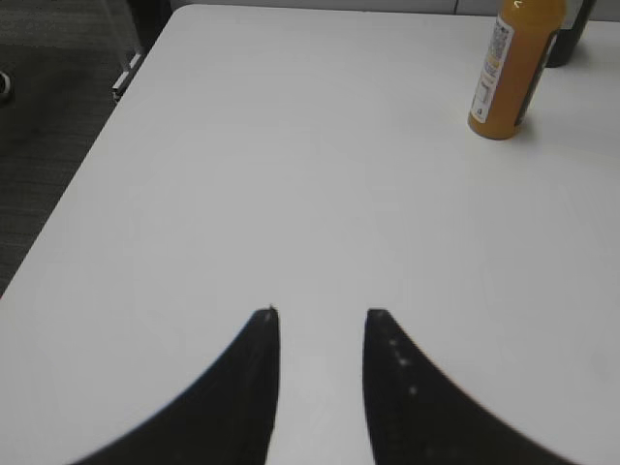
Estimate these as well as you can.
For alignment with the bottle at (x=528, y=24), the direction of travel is right.
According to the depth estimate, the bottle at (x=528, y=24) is 406 mm from the camera.
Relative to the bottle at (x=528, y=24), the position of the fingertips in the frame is lower.
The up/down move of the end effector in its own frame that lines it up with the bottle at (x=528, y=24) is 85 mm up.
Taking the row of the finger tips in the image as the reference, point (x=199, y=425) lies below it.
